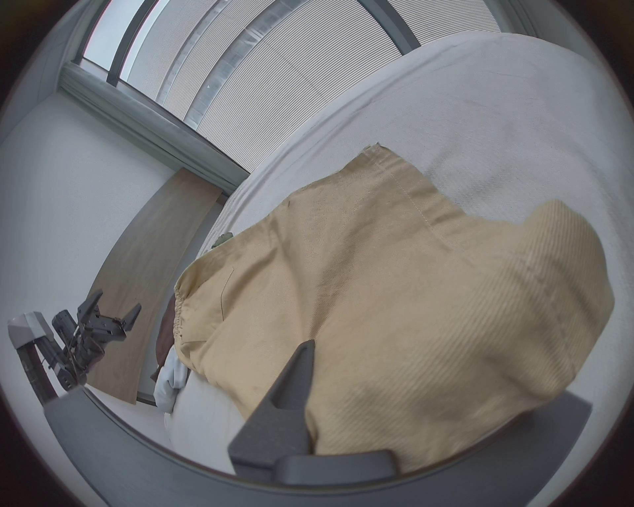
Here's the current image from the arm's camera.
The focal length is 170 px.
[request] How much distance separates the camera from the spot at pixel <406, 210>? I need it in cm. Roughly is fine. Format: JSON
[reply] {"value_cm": 12}
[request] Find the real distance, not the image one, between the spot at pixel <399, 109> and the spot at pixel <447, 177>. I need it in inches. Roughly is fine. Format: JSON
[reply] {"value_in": 8}
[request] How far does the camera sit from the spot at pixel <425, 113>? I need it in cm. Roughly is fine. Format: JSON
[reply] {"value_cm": 15}
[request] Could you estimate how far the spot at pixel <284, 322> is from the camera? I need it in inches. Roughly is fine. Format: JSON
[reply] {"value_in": 6}
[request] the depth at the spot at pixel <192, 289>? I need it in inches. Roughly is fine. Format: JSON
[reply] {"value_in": 13}
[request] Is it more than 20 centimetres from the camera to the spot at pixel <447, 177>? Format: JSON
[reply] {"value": false}
